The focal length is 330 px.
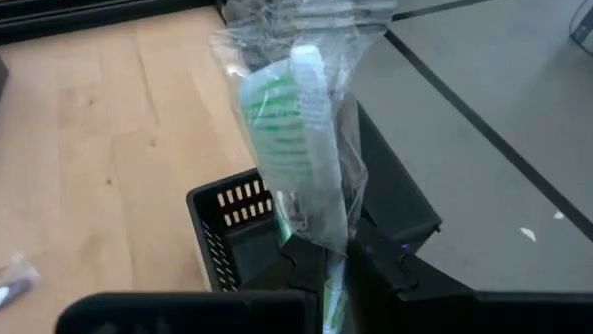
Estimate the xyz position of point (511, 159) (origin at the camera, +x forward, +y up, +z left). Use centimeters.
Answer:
(141.6, 3.3, -95.8)

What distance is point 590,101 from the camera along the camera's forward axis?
1654 millimetres

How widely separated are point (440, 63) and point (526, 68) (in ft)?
1.615

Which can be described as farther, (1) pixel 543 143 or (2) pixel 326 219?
(1) pixel 543 143

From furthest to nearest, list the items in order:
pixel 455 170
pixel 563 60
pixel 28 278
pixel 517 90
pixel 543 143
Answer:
pixel 563 60 → pixel 517 90 → pixel 543 143 → pixel 455 170 → pixel 28 278

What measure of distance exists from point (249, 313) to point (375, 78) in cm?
180.4

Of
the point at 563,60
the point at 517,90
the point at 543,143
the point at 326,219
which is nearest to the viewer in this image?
the point at 326,219

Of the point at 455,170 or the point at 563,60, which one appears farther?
the point at 563,60

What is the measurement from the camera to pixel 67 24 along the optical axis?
0.411m

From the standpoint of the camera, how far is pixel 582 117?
1584mm

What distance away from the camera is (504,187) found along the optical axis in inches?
52.26

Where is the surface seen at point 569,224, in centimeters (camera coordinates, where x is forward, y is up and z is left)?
(123.2, -22.4, -106.4)

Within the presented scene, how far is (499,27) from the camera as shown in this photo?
205.6 centimetres

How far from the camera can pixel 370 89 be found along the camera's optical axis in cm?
166.1

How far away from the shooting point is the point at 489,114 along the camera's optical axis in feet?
5.179

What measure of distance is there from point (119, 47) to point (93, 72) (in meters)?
0.051

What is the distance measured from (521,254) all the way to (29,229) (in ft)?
4.572

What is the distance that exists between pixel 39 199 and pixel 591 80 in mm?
2423

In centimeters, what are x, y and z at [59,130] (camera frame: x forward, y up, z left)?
(31.8, 3.6, 23.5)

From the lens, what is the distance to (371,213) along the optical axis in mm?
218

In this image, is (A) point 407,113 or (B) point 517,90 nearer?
(A) point 407,113

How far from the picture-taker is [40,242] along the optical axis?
24.9 centimetres

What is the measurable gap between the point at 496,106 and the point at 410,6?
1.004m
